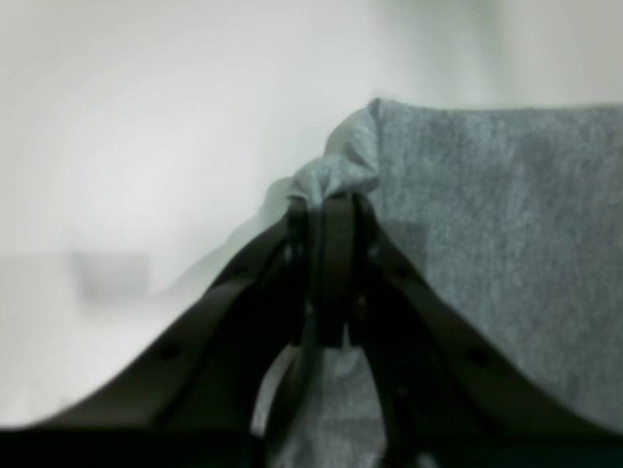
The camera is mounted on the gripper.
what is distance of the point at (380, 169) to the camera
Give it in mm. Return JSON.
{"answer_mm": 134}
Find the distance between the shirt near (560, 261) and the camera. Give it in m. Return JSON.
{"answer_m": 0.14}
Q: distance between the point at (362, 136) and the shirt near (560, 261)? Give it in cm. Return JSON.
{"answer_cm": 9}
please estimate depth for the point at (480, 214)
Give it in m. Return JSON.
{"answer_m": 0.13}
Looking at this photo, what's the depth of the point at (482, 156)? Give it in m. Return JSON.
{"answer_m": 0.13}
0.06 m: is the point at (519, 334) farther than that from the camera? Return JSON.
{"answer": true}
